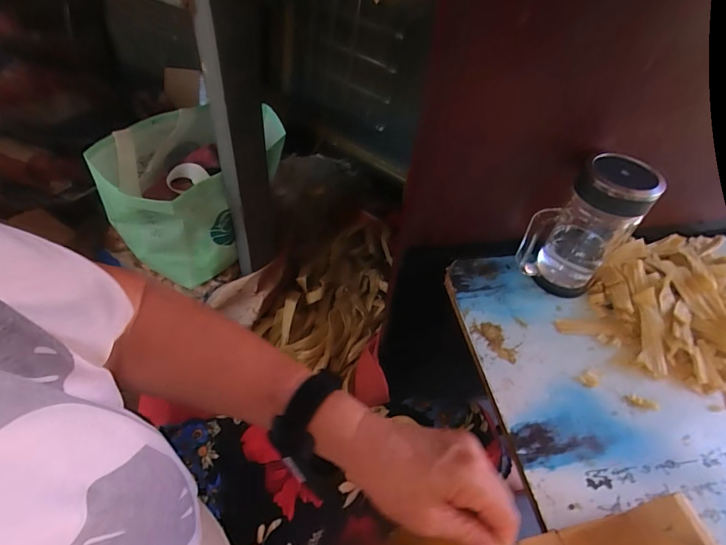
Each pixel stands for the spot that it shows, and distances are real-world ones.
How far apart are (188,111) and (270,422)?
55.4 centimetres

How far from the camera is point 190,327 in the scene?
0.985 ft

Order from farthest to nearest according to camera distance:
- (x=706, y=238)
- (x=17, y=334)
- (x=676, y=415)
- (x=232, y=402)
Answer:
(x=706, y=238) > (x=676, y=415) > (x=232, y=402) > (x=17, y=334)

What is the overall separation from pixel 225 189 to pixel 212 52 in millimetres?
181

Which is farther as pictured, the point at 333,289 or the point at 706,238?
the point at 333,289

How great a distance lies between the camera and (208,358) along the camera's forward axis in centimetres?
29.4

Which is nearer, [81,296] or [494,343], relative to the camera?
[81,296]

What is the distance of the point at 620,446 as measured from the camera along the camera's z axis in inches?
15.03

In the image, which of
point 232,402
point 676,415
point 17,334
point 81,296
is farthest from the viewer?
point 676,415

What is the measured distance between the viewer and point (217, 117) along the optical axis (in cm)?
50.8

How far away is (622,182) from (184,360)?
439mm

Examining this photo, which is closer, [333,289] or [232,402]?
[232,402]

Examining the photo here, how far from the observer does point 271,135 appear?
67.8cm

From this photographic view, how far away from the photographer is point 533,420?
0.391 metres

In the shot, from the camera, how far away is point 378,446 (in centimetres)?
27.2

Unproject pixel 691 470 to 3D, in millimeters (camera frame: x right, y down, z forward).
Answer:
(306, 184, 373)

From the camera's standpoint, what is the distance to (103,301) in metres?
0.266

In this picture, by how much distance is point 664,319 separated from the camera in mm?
452

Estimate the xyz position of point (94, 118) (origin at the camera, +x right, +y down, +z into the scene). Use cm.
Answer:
(-74.2, -42.6, 110.9)

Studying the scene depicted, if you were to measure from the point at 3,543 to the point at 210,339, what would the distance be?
158 mm

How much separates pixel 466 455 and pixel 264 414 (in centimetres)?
14.5

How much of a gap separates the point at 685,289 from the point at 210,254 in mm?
675

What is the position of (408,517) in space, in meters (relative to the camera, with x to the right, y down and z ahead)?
(0.030, 0.161, 0.263)
